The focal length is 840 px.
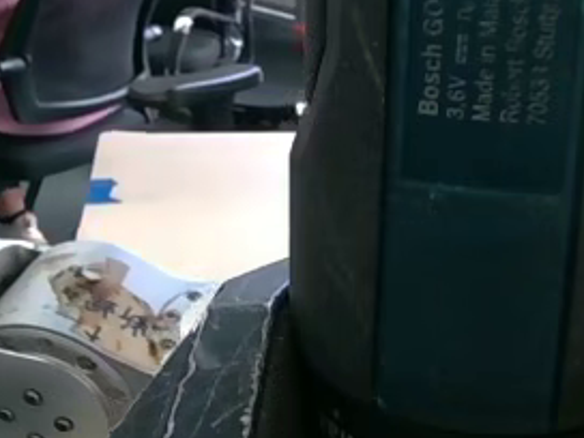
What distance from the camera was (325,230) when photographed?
7.0 centimetres

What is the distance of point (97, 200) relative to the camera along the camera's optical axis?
21.30 inches

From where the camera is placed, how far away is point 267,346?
7.4 cm

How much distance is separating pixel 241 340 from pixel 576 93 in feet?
0.12

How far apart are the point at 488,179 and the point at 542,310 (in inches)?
0.45

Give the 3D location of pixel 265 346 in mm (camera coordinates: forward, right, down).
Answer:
(73, -2, 11)

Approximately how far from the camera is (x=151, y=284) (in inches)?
10.48

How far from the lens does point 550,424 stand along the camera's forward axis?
68 millimetres

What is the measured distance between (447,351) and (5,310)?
0.22m

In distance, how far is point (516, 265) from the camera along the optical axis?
0.06 m

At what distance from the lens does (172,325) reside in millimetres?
255

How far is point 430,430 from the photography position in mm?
71

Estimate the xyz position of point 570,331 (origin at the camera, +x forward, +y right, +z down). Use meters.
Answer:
(0.065, 0.022, 0.009)

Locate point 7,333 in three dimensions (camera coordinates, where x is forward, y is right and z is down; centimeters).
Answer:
(25.7, -7.9, 3.2)

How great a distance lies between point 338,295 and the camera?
71 millimetres
